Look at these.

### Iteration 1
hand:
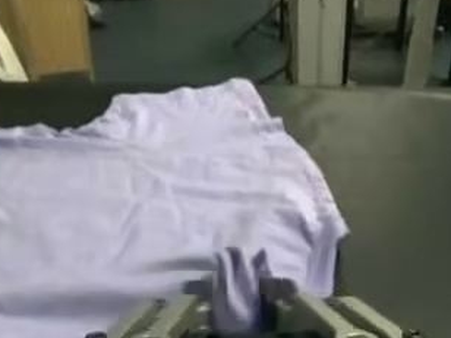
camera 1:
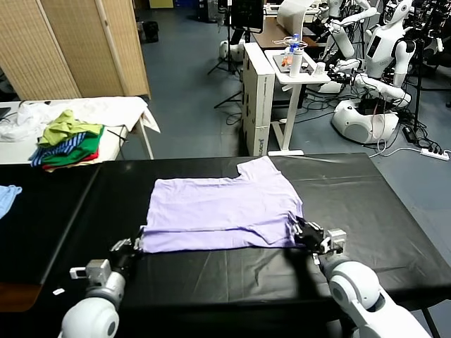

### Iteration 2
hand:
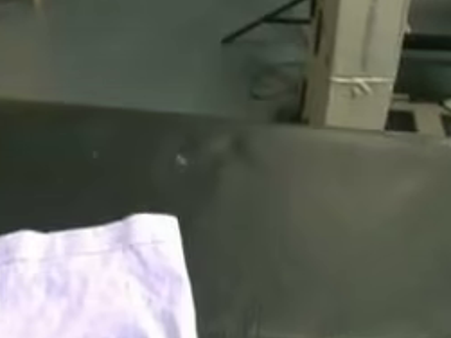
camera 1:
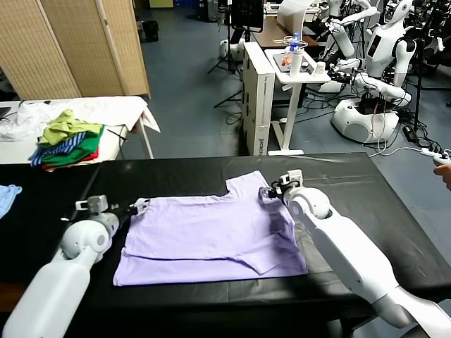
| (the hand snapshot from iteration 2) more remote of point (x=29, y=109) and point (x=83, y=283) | Point (x=29, y=109) |

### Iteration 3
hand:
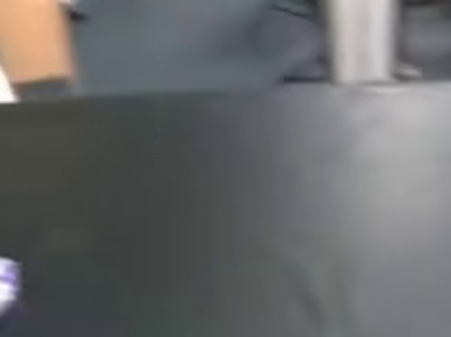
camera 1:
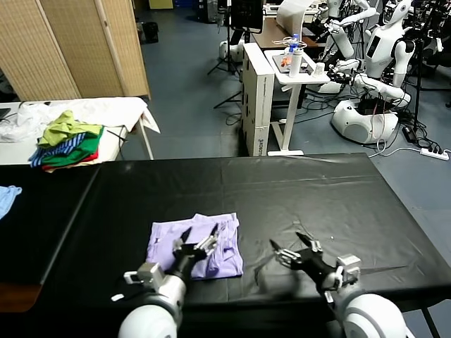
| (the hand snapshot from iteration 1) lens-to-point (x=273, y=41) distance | 292 cm |
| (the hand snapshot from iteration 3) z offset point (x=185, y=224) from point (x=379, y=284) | 7 cm |
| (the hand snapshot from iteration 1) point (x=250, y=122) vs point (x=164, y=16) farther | Point (x=164, y=16) |
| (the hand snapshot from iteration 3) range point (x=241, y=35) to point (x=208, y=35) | 19 cm |
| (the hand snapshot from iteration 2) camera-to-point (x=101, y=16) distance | 243 cm |
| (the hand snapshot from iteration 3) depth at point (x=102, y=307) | 37 cm |
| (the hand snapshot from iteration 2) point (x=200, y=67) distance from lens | 210 cm |
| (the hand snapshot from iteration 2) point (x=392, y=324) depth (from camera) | 24 cm |
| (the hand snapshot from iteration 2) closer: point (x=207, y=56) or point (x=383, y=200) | Point (x=383, y=200) |
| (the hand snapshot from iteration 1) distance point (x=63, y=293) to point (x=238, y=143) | 19 cm |
